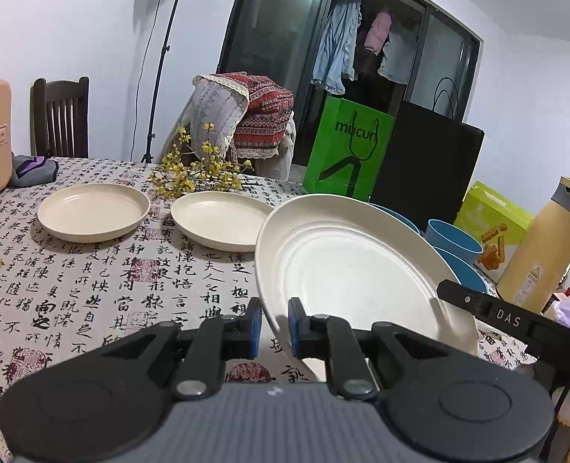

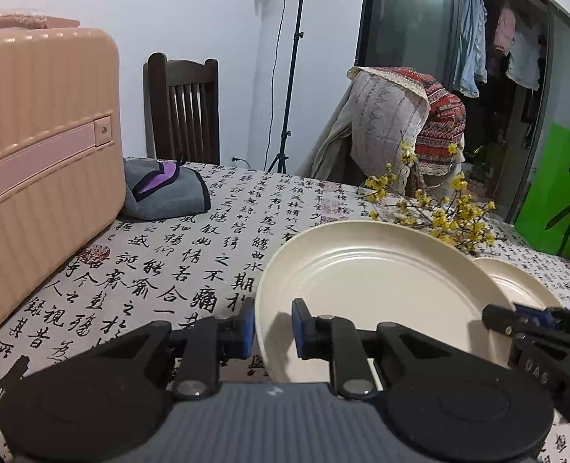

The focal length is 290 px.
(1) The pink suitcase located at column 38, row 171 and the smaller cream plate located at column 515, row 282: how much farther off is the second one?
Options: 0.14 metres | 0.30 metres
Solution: 0.14 metres
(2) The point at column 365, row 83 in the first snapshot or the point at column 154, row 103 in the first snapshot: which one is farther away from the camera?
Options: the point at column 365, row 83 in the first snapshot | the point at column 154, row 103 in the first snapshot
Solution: the point at column 365, row 83 in the first snapshot
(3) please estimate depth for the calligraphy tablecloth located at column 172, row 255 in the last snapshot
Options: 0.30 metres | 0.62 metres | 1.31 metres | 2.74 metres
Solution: 0.30 metres
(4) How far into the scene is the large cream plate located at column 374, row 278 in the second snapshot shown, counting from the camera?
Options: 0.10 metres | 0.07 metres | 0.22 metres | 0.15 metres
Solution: 0.22 metres
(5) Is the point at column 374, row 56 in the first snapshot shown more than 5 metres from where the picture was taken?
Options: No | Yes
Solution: No
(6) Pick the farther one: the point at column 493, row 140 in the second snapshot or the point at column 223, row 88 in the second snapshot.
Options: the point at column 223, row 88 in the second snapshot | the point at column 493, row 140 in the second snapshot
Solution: the point at column 493, row 140 in the second snapshot
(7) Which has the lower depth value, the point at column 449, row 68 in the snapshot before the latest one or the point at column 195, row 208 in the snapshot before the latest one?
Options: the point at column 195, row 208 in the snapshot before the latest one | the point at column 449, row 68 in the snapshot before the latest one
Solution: the point at column 195, row 208 in the snapshot before the latest one
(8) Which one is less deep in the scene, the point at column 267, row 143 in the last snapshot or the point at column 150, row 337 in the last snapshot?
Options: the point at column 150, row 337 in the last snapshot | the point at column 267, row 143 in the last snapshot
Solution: the point at column 150, row 337 in the last snapshot
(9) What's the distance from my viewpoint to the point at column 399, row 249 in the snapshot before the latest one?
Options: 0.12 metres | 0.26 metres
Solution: 0.26 metres
